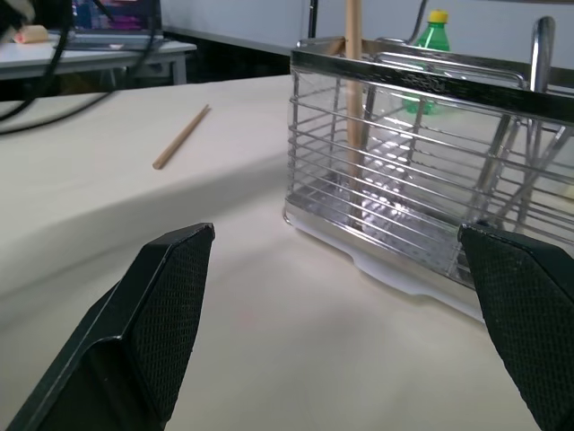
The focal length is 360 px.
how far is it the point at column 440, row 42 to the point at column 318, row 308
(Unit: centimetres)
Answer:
52.8 centimetres
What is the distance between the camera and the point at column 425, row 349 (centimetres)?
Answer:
20.6 centimetres
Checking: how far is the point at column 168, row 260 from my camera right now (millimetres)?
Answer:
72 millimetres
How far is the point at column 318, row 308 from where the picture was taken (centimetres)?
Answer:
23.3 centimetres
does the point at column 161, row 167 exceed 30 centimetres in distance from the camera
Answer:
Yes
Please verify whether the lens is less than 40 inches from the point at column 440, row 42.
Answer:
Yes
